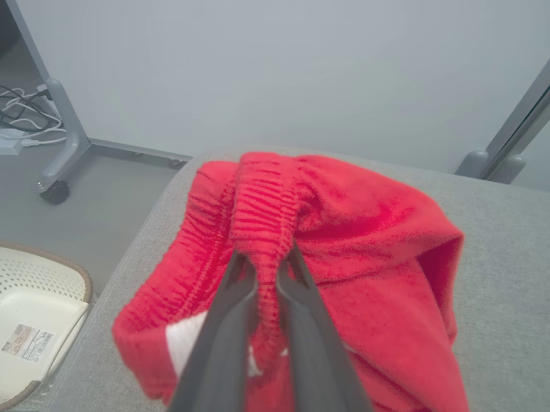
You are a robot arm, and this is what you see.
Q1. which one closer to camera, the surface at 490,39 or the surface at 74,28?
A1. the surface at 490,39

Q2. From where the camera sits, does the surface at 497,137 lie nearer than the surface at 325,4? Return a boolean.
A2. false

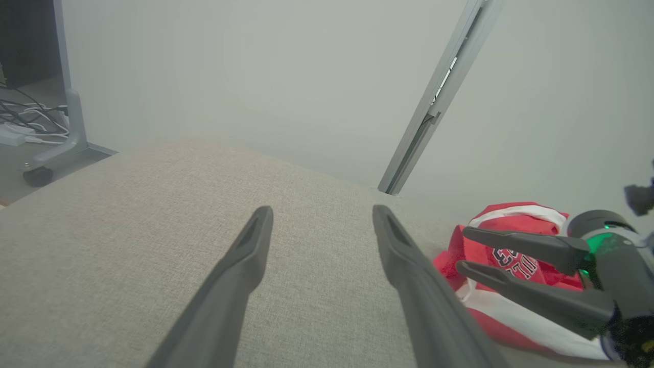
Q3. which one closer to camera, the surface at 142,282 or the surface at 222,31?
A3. the surface at 142,282

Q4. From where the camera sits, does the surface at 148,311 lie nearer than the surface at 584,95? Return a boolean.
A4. true

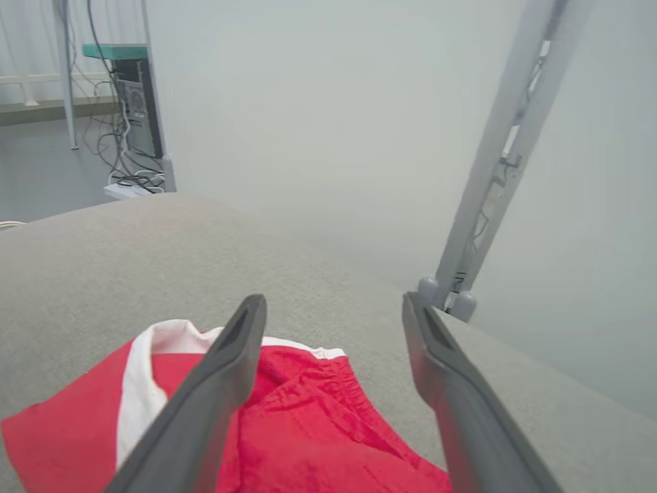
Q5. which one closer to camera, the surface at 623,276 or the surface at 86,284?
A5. the surface at 86,284

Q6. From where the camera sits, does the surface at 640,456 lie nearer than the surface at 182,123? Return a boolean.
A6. true

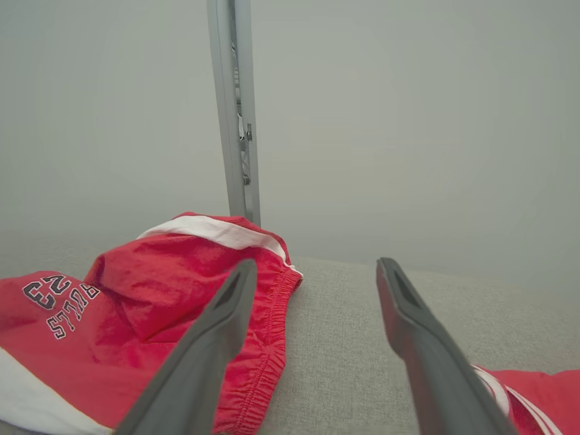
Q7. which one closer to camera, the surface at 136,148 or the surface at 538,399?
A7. the surface at 538,399

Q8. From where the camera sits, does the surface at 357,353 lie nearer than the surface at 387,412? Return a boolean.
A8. false

